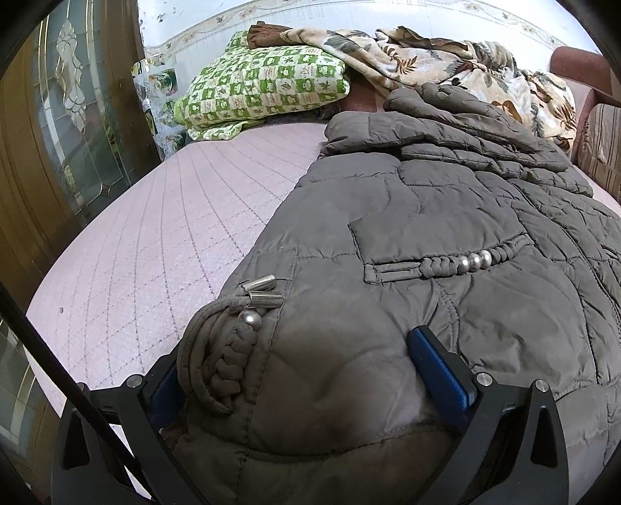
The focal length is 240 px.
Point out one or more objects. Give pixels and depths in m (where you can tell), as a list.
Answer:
- grey quilted hooded jacket [427,217]: 0.151 m
- wooden glazed door [58,116]
- green checked pillow [268,85]: 0.472 m
- pink quilted bed cover [155,241]: 0.227 m
- leaf-print blanket [446,65]

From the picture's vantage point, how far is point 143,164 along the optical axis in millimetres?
805

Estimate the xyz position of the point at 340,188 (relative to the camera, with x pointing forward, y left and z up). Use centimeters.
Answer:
(18.8, -2.6, 5.7)

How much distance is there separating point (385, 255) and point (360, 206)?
5.1 centimetres

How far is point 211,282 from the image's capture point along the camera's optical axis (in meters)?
0.167

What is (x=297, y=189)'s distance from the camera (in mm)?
201

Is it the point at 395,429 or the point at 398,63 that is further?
the point at 398,63

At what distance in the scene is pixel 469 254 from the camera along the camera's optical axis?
0.121 m

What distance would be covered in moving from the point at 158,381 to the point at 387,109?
466 mm

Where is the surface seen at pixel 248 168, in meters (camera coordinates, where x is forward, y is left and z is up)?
(0.365, 0.100, 0.151)

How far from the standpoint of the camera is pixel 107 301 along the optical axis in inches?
6.38

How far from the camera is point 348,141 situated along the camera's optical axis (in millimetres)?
261

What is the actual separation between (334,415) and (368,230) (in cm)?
10.8

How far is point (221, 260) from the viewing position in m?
0.184

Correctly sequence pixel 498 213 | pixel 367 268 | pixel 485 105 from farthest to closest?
pixel 485 105
pixel 498 213
pixel 367 268

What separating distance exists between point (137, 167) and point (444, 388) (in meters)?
1.163

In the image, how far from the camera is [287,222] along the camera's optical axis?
15.8 centimetres

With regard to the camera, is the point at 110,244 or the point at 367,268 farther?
the point at 110,244
